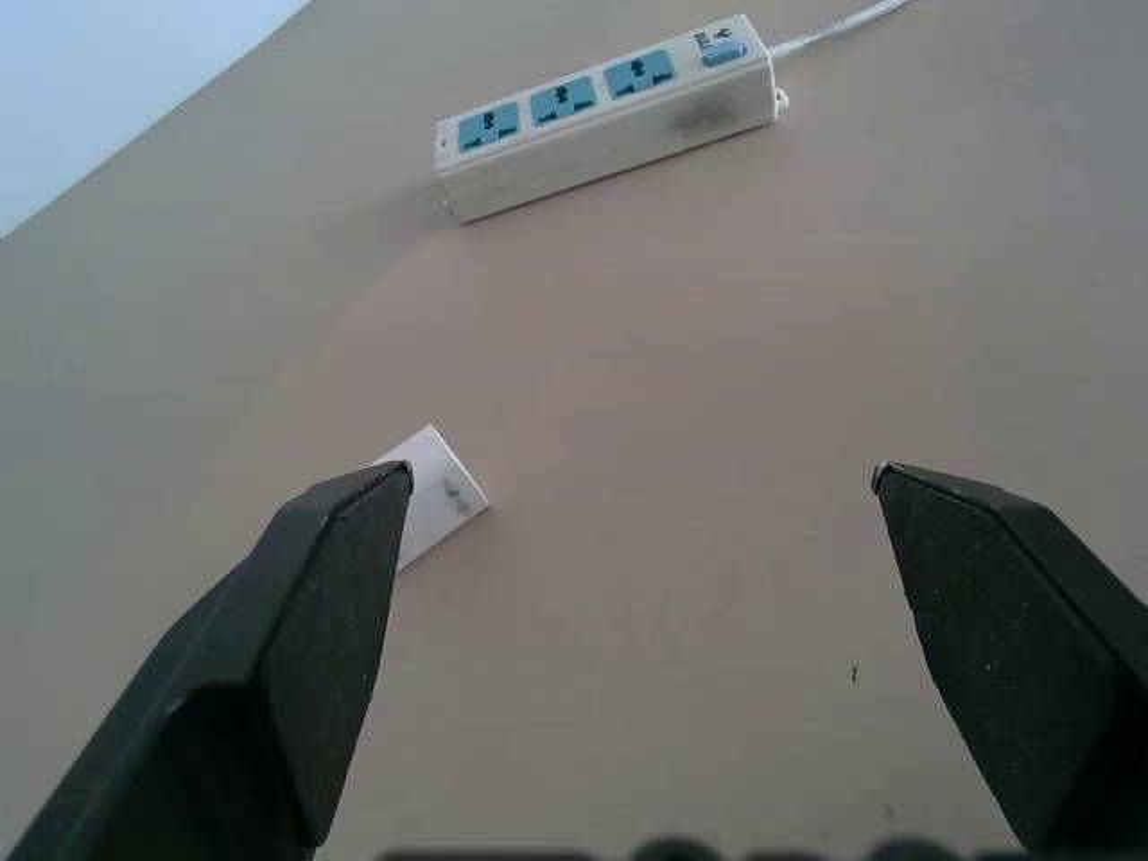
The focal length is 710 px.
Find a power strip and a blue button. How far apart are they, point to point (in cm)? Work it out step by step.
Power strip: pixel (695, 88), depth ≈ 34.6 cm
Blue button: pixel (723, 52), depth ≈ 34.3 cm
Offset in the image plane ≈ 2.1 cm
Depth offset = 34.6 - 34.3 = 0.3 cm
Total distance = √(offset in the image plane² + depth offset²) = √(2.1² + 0.3²) = 2.1 cm
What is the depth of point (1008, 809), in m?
0.07
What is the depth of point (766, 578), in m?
0.22
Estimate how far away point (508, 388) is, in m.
0.31
